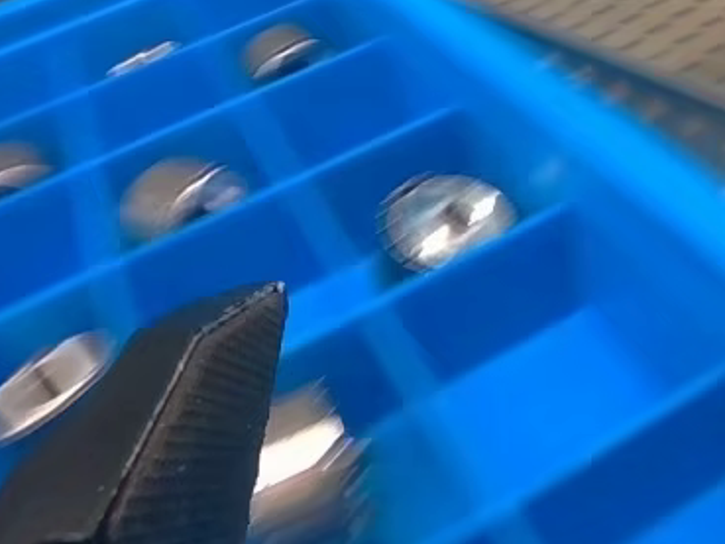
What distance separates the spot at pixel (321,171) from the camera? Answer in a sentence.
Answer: It's roughly 216 millimeters from the lens.
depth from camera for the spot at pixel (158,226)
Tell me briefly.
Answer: Depth: 230 millimeters.
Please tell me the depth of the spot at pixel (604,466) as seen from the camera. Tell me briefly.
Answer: Approximately 132 millimeters.
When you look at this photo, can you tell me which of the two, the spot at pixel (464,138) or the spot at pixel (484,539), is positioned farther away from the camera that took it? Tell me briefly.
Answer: The spot at pixel (464,138), by depth.
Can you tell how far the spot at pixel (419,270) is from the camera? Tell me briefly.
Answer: Approximately 192 millimeters.
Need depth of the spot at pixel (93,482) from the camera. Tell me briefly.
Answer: 65 millimeters from the camera.
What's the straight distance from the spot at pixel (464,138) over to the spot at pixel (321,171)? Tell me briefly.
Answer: Straight line: 42 millimeters.
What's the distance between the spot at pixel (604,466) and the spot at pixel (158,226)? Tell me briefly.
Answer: Looks like 148 millimeters.
